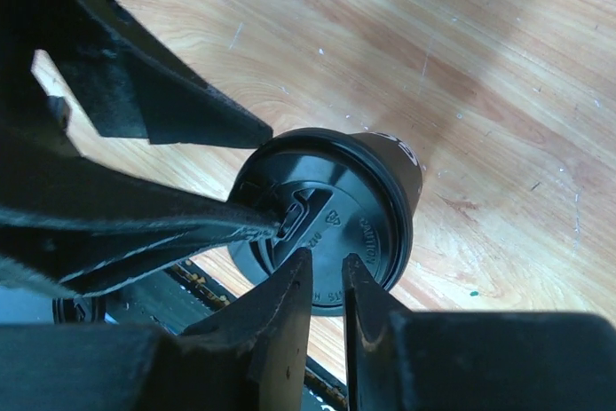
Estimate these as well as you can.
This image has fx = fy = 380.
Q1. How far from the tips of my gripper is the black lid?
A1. Roughly 33 millimeters

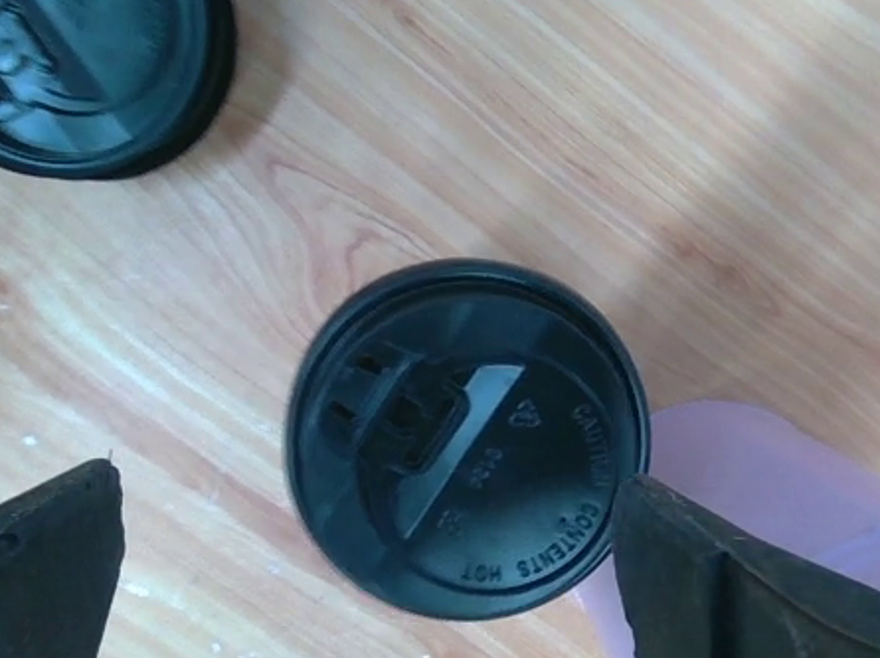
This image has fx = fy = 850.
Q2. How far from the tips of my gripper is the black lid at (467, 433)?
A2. Roughly 54 millimeters

